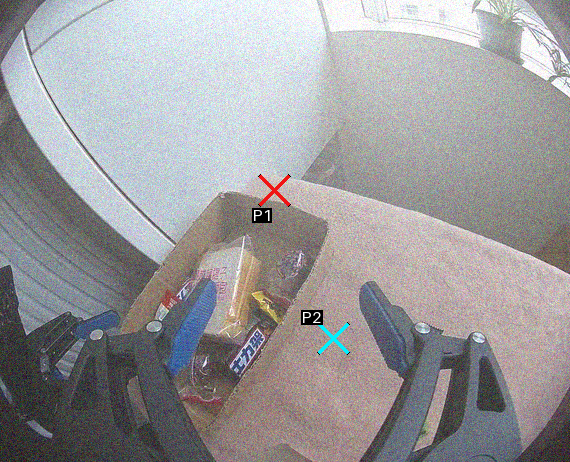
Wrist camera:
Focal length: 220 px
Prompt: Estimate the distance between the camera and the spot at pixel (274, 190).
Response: The estimated depth of the spot at pixel (274, 190) from the camera is 351 millimetres.

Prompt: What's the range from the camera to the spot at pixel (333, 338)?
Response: In this image, the depth of the spot at pixel (333, 338) is roughly 200 millimetres.

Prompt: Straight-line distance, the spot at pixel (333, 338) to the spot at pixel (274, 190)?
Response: The straight-line distance between the spot at pixel (333, 338) and the spot at pixel (274, 190) is 238 millimetres.

